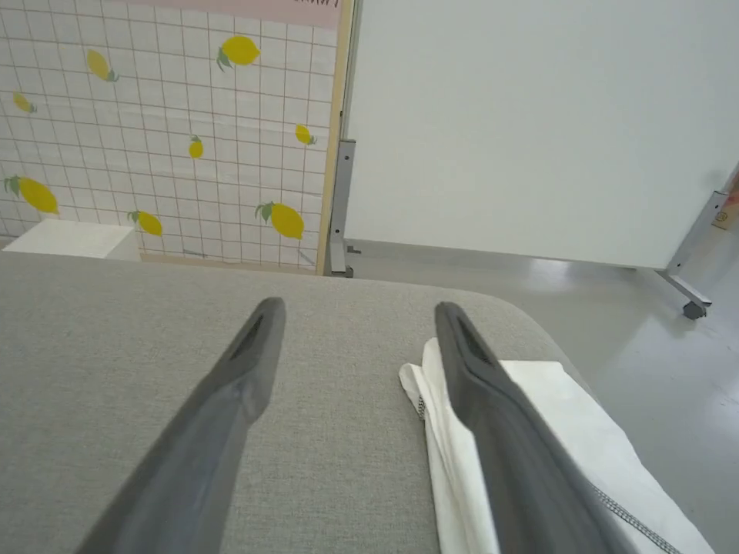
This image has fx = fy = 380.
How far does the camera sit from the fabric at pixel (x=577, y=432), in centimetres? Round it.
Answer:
30 cm
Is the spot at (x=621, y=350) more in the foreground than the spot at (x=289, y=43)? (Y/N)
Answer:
N
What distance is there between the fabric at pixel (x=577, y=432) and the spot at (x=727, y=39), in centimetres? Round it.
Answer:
119 cm
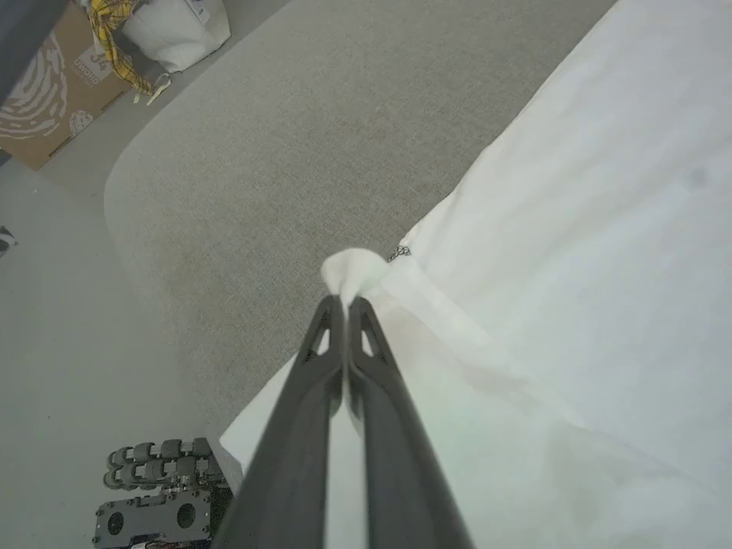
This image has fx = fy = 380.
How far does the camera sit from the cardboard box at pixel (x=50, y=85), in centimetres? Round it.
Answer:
109 cm
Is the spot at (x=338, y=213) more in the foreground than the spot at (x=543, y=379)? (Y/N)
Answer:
N
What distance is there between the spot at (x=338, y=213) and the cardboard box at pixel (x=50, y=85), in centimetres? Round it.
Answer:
143 cm
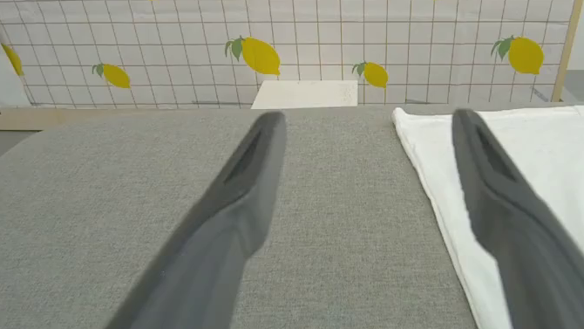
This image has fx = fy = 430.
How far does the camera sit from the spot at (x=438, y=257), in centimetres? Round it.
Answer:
28 cm
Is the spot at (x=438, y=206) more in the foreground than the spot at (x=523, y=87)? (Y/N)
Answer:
Y
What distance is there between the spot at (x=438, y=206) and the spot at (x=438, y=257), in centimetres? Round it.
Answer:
4 cm
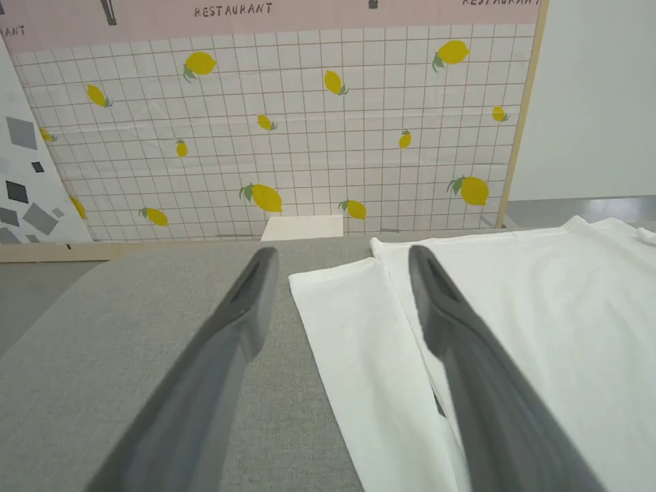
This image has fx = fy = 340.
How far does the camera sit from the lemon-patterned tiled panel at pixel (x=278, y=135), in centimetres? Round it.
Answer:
87 cm
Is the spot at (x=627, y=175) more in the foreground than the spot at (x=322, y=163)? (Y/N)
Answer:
N
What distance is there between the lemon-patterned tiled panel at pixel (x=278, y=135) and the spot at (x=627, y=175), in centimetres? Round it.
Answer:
116 cm
